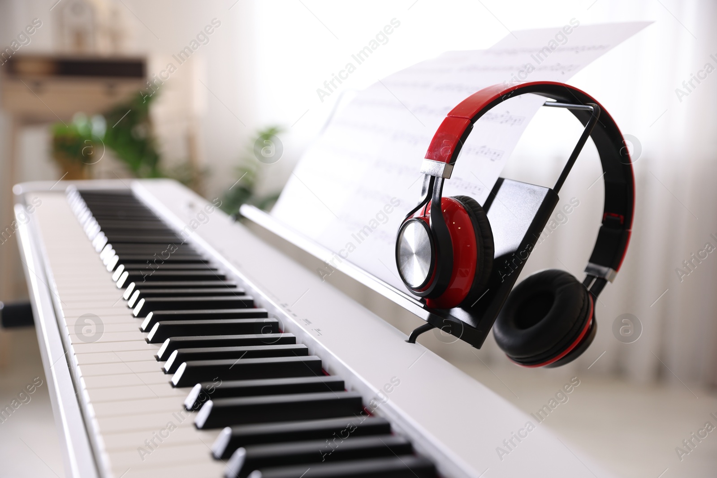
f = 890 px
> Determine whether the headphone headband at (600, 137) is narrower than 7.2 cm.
no
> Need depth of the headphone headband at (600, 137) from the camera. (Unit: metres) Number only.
0.57
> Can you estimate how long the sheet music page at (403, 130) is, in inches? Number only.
11
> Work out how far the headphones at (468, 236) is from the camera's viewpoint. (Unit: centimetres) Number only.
49
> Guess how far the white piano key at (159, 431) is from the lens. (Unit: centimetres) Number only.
43
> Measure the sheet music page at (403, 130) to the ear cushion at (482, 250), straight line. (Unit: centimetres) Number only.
17
